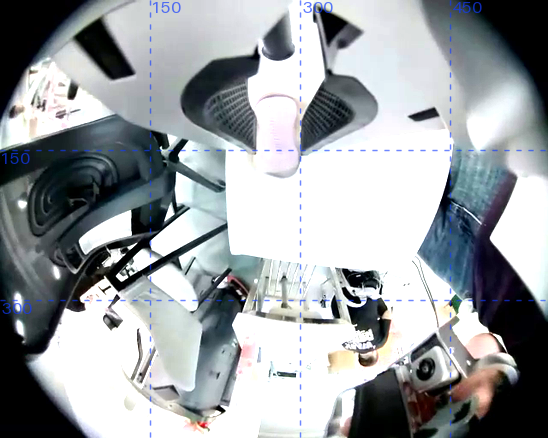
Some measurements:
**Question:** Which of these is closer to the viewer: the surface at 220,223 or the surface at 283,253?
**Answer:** the surface at 283,253

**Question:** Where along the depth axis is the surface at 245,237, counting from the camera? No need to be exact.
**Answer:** approx. 22 cm

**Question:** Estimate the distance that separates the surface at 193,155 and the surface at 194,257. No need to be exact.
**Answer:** approx. 80 cm

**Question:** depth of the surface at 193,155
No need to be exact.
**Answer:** approx. 62 cm

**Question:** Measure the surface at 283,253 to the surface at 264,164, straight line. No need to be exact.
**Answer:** approx. 16 cm

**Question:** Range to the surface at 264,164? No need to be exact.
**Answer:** approx. 16 cm

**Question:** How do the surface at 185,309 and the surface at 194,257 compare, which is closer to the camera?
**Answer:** the surface at 185,309

